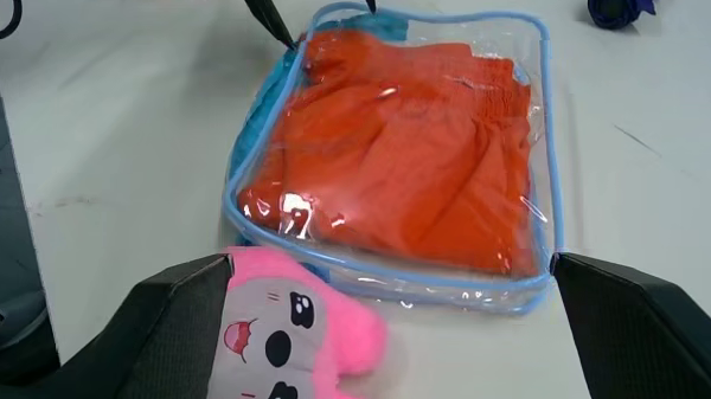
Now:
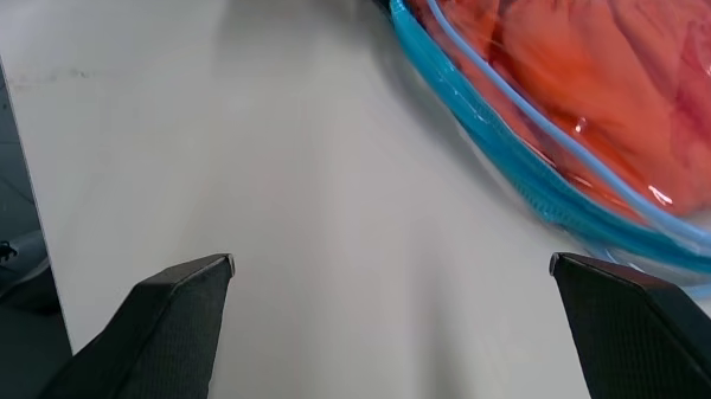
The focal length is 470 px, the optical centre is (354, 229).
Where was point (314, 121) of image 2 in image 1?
hidden
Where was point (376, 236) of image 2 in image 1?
hidden
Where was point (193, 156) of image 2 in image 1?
hidden
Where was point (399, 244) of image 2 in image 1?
hidden
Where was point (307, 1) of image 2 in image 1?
hidden
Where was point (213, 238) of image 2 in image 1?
hidden
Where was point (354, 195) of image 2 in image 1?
hidden
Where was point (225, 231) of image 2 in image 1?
hidden
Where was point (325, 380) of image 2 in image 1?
out of view
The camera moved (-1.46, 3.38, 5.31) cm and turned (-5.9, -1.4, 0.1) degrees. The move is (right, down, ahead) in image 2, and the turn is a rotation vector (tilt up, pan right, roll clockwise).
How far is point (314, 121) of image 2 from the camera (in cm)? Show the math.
Match in image 1: hidden, so can't triangulate
Depth ≈ 21.7 cm
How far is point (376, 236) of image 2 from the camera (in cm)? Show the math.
Match in image 1: hidden, so can't triangulate
Depth ≈ 18.1 cm
